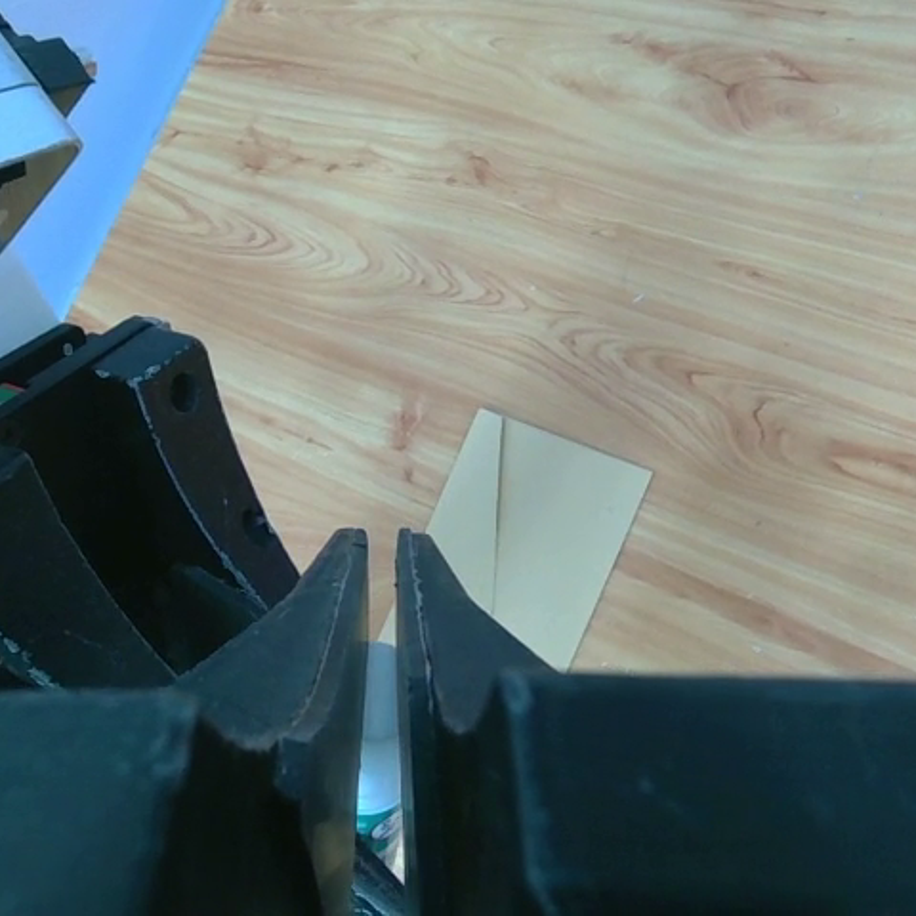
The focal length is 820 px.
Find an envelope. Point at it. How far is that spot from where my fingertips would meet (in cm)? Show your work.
Where the fingertips would meet: at (348, 552), depth ≈ 14.9 cm
Envelope: at (539, 504), depth ≈ 47.8 cm
Ahead = object depth - fingertip depth = 47.8 - 14.9 = 32.9 cm
Right of the fingertips ≈ 9.8 cm
Down from the fingertips ≈ 1.2 cm
Straight-line distance = √(ahead² + right² + down²) = √(32.9² + 9.8² + 1.2²) = 34.3 cm
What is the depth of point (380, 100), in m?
0.595
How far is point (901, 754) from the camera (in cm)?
3.2
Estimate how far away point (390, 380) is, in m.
0.536
